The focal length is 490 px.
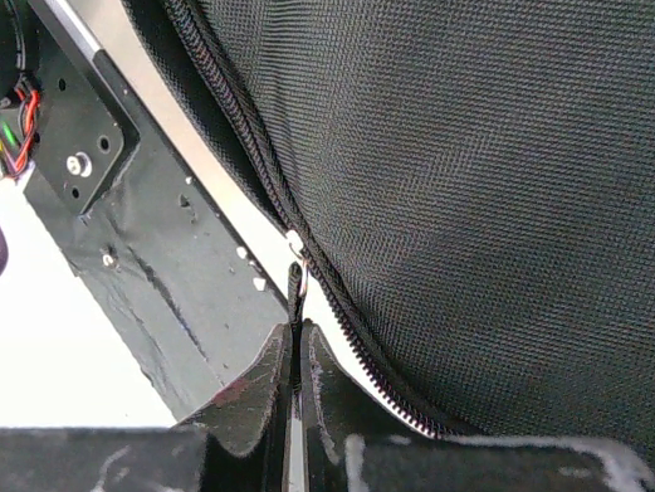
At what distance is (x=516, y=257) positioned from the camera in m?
0.14

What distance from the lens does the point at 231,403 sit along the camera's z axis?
0.09 meters

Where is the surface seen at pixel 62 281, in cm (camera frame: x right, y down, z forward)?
(-16.8, 2.2, 30.4)

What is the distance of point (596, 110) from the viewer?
122 mm

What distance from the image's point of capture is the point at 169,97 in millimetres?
235

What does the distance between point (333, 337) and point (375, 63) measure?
4.95 inches

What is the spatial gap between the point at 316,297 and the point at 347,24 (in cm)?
12.0

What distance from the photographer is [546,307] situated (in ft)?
0.47

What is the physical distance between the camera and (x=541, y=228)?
0.14 meters

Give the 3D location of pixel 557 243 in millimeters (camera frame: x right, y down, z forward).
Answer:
(63, -1, 137)

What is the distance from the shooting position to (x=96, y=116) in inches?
9.71

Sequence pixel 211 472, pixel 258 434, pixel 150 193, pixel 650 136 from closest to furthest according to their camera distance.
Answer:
pixel 211 472
pixel 258 434
pixel 650 136
pixel 150 193

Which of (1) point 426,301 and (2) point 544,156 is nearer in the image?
(2) point 544,156

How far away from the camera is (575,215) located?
0.13 m

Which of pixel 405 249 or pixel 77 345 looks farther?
pixel 77 345

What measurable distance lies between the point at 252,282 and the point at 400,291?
0.10 meters

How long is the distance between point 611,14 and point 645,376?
93 mm
